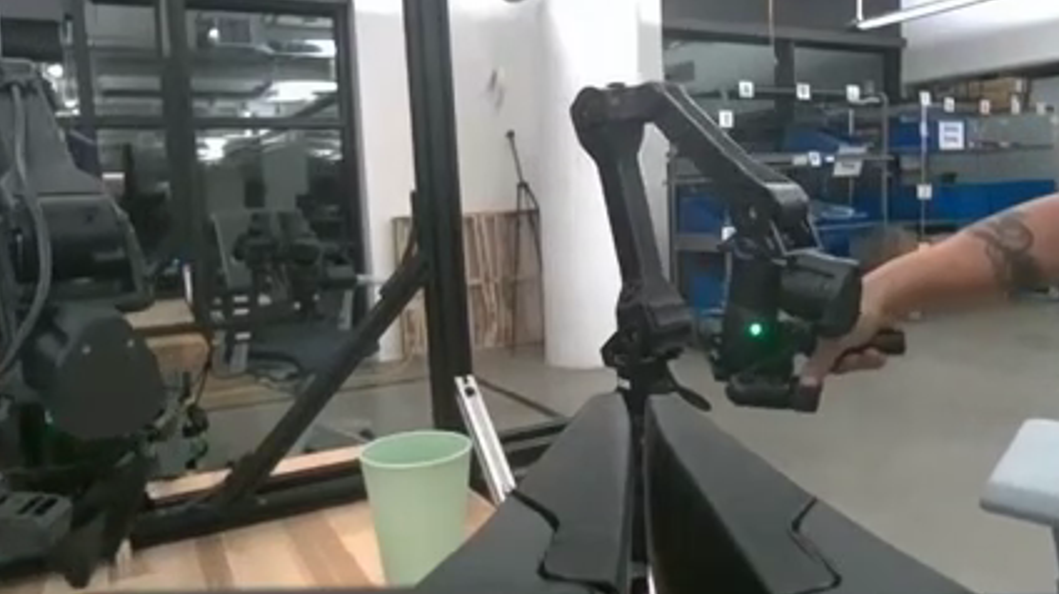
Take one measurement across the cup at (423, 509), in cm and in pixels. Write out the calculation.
True size ~ 6.6 cm
Endpoints: (370, 509), (465, 509)
Size in the image = 465 - 370 = 95 px
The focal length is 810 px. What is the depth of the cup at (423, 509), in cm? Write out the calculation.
Distance = focal length * true size / size in the image = 810 * 6.6 / 95 = 56.3 cm
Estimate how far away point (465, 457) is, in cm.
57.9
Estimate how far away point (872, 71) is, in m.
5.477
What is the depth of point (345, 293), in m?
2.113
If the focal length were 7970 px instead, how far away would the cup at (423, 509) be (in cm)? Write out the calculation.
Distance = focal length * true size / size in the image = 7970 * 6.6 / 95 = 553.7 cm
